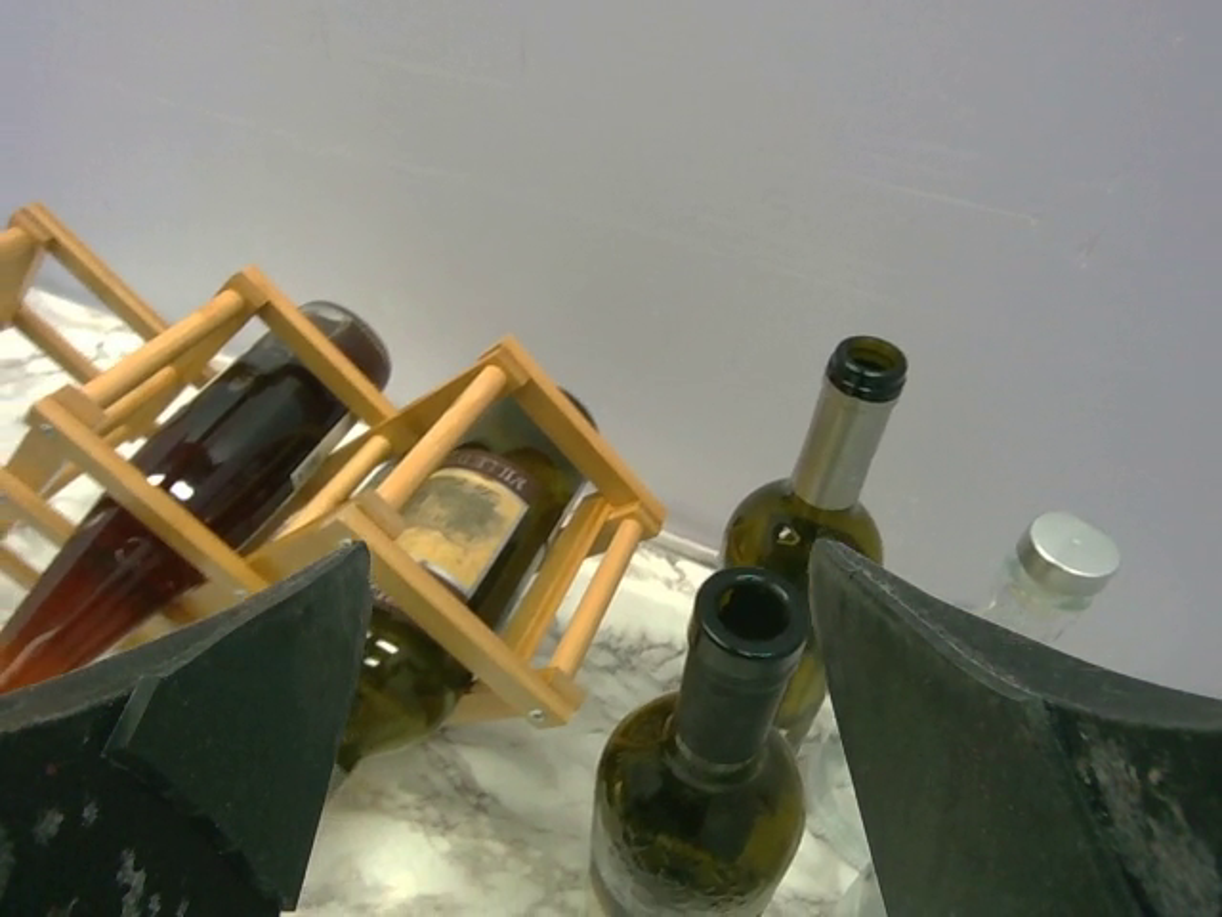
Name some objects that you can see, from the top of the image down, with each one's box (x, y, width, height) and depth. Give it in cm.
1. wooden wine rack: [0, 206, 664, 520], 30.3 cm
2. dark red wine bottle: [0, 302, 391, 388], 39.6 cm
3. green glass wine bottle: [722, 336, 185, 411], 32.6 cm
4. green glass wine bottle: [336, 397, 250, 388], 34.8 cm
5. clear glass bottle: [806, 512, 315, 395], 27.4 cm
6. green glass wine bottle: [588, 567, 223, 350], 23.1 cm

